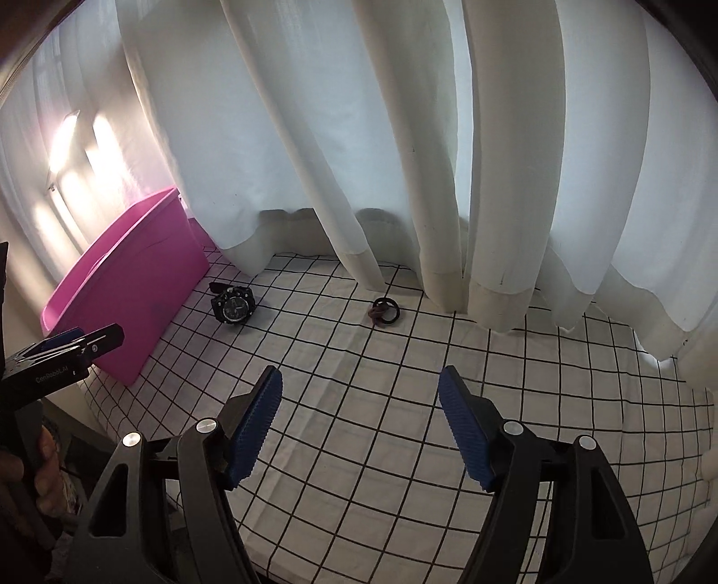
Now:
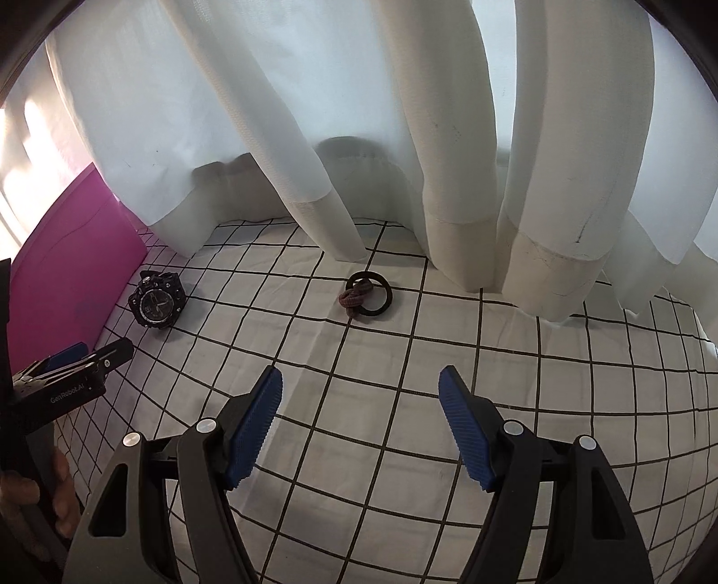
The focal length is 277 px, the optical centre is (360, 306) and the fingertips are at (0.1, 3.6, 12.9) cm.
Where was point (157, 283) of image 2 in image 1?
[238, 292]
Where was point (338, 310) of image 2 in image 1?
[367, 320]
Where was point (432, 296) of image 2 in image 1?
[425, 314]
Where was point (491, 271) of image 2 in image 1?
[460, 300]
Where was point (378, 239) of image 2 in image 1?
[394, 276]
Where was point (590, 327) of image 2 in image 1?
[528, 337]
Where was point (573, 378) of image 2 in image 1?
[510, 368]
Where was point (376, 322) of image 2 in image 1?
[389, 327]
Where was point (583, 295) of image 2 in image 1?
[519, 316]
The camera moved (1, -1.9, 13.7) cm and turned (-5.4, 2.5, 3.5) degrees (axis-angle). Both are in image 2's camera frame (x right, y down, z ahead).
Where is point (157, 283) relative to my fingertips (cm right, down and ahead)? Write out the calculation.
In image 1: (238, 292)
Lens distortion: too large to triangulate
Estimated depth ≈ 21.7 cm
Right of the camera ≈ -19.9 cm
Down from the camera ≈ -2.3 cm
Offset = (right, down, depth) − fingertips = (-19.9, -2.3, 21.7) − (0.1, 3.6, 12.9) = (-20.0, -5.9, 8.8) cm
Between the fingers? no
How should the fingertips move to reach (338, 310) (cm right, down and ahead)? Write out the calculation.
In image 1: (367, 320)
Lens distortion: small
Corrected for the turn = (367, 320) rotated by (5.4, -2.5, -3.5) degrees = (355, 294)
Shift in x = 355 − 338 = 17 px
Pixels from centre = 355 − 360 = -5 px
Depth = (focal length × move right − pixels from centre × move ahead) / shift = (277 × 1 − (-5) × 13.7) / 17 = (277 − (-68.5)) / 17 = 345.5 / 17 = 20.3 cm
Right of the camera = (x − centre x) × depth / focal length = (338 − 360) × 20.3 / 277 = -1.6 cm
Down from the camera = (y − centre y) × depth / focal length = (310 − 306) × 20.3 / 277 = 0.3 cm
Offset = (right, down, depth) − fingertips = (-1.6, 0.3, 20.3) − (0.1, 3.6, 12.9) = (-1.7, -3.3, 7.4) cm
Between the fingers? no
